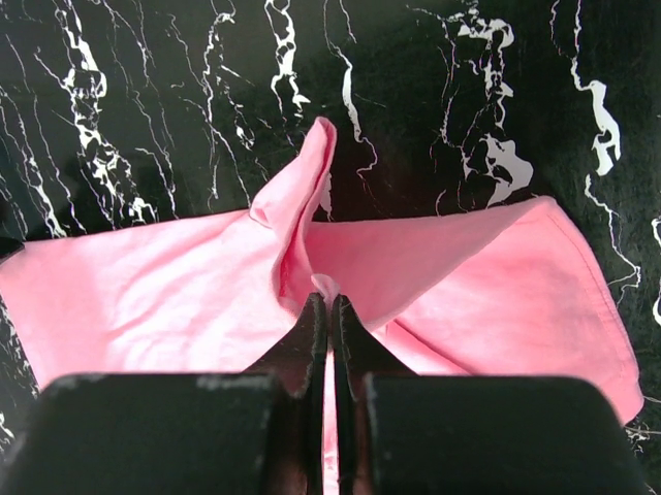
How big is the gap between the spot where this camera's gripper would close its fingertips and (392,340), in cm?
16.1

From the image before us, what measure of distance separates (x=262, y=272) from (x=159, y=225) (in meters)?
0.114

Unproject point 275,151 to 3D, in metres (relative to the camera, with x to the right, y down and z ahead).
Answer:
(-0.045, -0.076, 0.306)

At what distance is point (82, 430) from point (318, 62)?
28.3 centimetres

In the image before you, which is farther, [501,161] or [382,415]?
[501,161]

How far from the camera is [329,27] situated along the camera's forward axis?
0.871ft

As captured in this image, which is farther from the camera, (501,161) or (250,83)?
(250,83)

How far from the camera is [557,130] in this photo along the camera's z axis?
233mm

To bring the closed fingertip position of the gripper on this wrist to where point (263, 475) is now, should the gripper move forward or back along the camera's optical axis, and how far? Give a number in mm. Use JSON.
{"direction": "back", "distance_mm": 114}

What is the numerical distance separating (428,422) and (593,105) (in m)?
0.254

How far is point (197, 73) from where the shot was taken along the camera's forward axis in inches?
12.31

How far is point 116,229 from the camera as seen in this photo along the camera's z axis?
15.56 inches

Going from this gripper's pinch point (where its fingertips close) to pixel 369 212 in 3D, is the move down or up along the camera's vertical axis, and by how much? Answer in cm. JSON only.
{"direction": "up", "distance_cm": 4.7}

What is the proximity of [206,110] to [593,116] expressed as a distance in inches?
10.51

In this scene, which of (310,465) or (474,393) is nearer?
(474,393)

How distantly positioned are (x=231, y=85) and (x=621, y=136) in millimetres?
258

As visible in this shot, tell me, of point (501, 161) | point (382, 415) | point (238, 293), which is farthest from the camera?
point (238, 293)

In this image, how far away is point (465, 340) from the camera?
283 mm

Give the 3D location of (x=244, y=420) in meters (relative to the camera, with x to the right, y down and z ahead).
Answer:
(-0.007, 0.014, 0.032)

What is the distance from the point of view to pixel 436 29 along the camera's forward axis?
0.795 feet

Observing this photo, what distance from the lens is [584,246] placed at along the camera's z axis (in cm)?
24.1

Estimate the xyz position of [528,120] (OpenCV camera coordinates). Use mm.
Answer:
(114, -78, 237)

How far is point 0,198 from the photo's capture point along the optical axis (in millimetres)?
451

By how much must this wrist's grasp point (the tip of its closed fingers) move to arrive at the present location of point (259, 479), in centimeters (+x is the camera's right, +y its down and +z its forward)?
(-0.5, 0.0, -11.5)

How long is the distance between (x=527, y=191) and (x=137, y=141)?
317 mm

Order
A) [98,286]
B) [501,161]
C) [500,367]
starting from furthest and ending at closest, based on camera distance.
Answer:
[98,286] → [500,367] → [501,161]

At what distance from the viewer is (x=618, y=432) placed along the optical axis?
0.032m
